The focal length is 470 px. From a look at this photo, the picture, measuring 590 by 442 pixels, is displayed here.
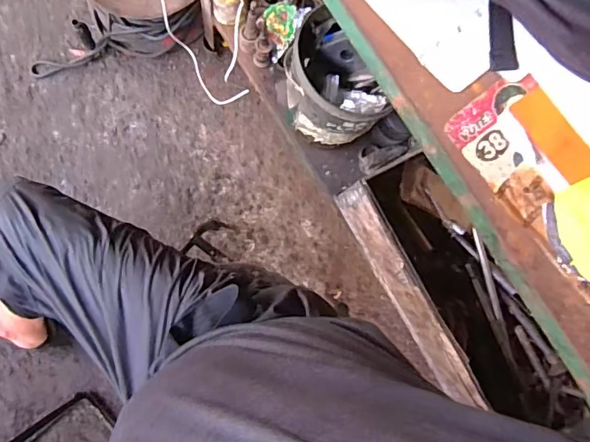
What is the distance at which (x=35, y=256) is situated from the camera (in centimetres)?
52.6

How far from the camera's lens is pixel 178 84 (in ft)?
3.354

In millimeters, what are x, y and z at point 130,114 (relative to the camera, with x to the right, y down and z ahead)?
(-365, -235, 1003)

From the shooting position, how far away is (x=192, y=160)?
3.300 ft

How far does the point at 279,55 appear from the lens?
0.868 m

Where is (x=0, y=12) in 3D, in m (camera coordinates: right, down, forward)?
(-0.660, -0.467, 0.985)

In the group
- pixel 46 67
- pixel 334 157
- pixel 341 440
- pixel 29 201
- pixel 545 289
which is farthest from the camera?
pixel 46 67

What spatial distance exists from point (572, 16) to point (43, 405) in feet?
3.411

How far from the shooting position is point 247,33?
0.824m

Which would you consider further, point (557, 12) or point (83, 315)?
point (83, 315)

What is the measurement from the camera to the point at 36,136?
3.184ft

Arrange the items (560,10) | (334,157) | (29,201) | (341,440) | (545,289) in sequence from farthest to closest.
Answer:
(334,157)
(29,201)
(545,289)
(560,10)
(341,440)

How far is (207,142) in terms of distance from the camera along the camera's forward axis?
101.2 centimetres

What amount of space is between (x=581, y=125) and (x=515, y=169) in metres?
0.267

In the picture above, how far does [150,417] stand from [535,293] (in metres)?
0.348

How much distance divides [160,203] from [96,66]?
1.102ft

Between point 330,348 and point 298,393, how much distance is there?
8.2cm

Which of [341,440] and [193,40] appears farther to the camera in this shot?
[193,40]

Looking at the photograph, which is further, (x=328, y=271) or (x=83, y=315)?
(x=328, y=271)

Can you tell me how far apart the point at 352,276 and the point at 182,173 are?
0.425 meters

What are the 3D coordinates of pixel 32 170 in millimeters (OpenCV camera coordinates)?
(-563, -108, 949)

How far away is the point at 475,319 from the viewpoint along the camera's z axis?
82.0 centimetres

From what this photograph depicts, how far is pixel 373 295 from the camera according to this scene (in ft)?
3.310
